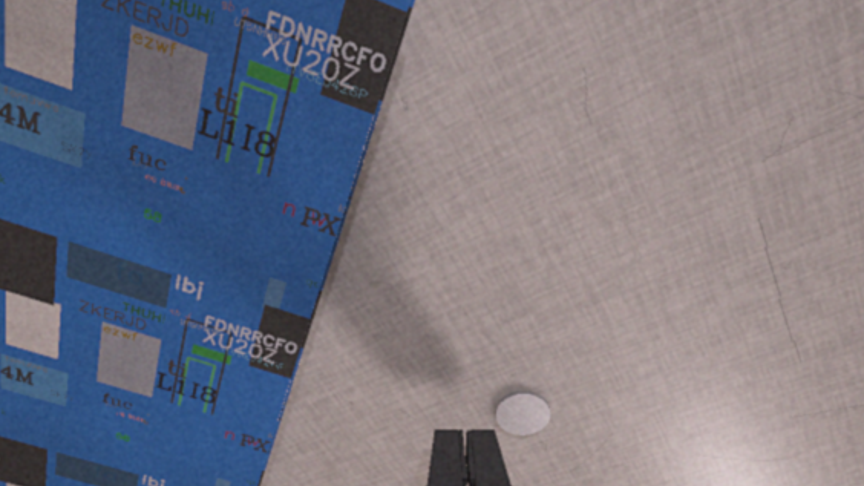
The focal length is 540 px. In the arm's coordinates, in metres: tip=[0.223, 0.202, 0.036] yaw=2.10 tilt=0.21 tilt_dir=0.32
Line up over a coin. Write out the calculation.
Coin: at (523, 413)
Going straight down, the gripper lands at: (464, 414)
Gap right in the image ≈ 0.021 m
Gap up in the image ≈ 0.004 m
Image right, in the arm's axes = (cos(yaw), sin(yaw)) = (cos(2.10), sin(2.10)) = (-0.505, 0.863)
Image up, in the arm's axes = (-sin(yaw), cos(yaw)) = (-0.863, -0.505)
Move = gap right × image right + gap up × image up = 0.021 × (-0.505, 0.863) + 0.004 × (-0.863, -0.505) = (-0.014, 0.016) m
Target = tip + move = (0.223, 0.202) + (-0.014, 0.016) = (0.209, 0.218) m
Length of the move = √((-0.014)² + 0.016²) = 0.021 m
Lined up before the move (within 0.02 m)? 0.021 ≥ 0.02, so no
